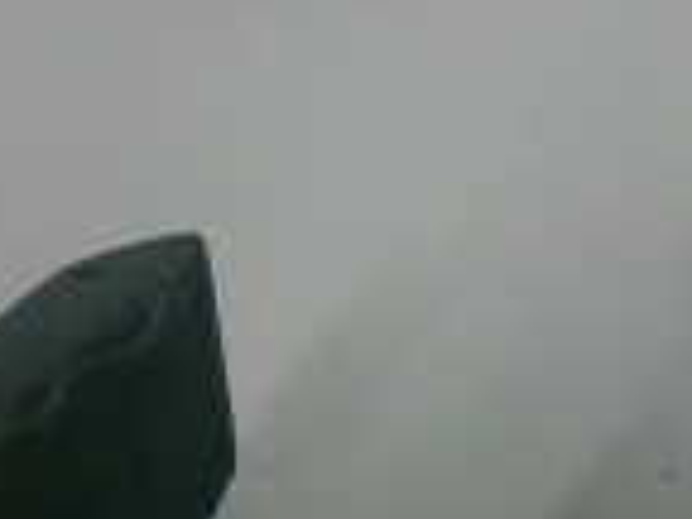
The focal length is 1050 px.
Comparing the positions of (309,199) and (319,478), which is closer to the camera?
(319,478)

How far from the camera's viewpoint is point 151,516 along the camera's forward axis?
86 millimetres

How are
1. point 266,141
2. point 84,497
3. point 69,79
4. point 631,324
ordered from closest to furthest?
point 84,497 < point 631,324 < point 266,141 < point 69,79

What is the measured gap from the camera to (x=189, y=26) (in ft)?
0.651

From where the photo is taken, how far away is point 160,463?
88 mm

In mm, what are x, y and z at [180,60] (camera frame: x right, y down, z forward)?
(-27, -34, 195)

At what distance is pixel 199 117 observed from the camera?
0.185 meters

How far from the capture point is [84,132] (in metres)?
0.193

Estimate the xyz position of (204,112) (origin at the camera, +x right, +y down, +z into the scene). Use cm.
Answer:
(-2.2, -2.4, 18.5)

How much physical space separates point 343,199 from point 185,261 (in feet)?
0.237

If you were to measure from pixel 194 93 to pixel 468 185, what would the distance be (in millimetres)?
55

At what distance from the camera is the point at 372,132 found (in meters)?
0.170

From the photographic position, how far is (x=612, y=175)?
150 mm

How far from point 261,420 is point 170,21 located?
3.33 inches

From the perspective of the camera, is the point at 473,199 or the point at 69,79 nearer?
the point at 473,199

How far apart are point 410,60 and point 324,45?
17mm

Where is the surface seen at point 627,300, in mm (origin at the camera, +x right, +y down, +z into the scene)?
(38, 5, 138)

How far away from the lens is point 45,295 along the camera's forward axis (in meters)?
0.091

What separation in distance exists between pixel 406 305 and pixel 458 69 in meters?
0.044

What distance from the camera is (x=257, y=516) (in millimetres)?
141

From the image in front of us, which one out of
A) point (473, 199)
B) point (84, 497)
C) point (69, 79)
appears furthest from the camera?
point (69, 79)

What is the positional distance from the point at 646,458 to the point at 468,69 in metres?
0.074

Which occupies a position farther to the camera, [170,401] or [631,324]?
[631,324]
